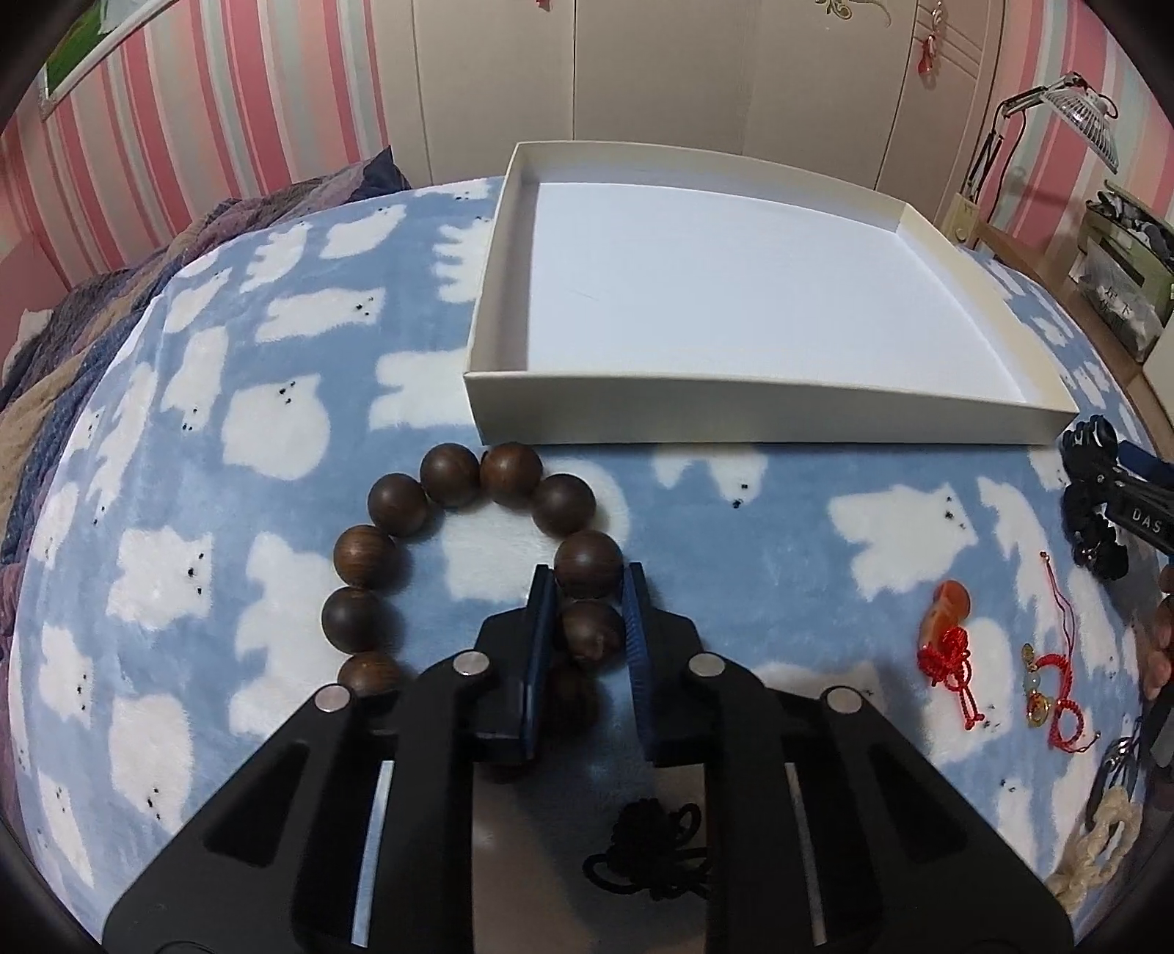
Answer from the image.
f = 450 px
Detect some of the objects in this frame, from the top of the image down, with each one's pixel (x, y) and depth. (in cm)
1. white box: [629, 293]; 20.0 cm
2. orange pendant: [950, 606]; 11.4 cm

